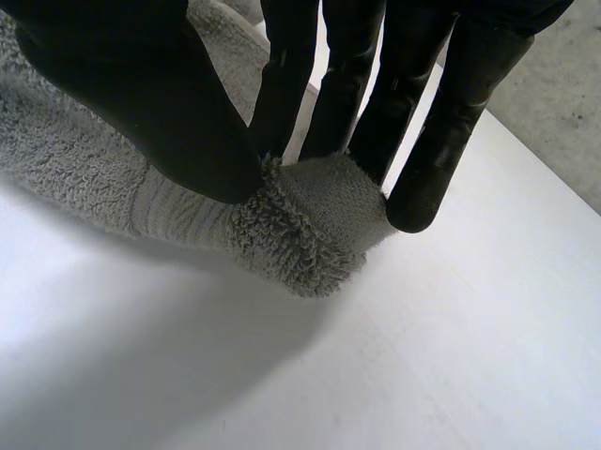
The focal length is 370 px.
At what distance from the camera does point column 351, row 336 appear?
roughly 19.4 centimetres
Give the depth of the table located at column 423, row 356 relative to the camera.
roughly 20.9 centimetres
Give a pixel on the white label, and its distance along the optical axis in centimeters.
I can't spot any white label.
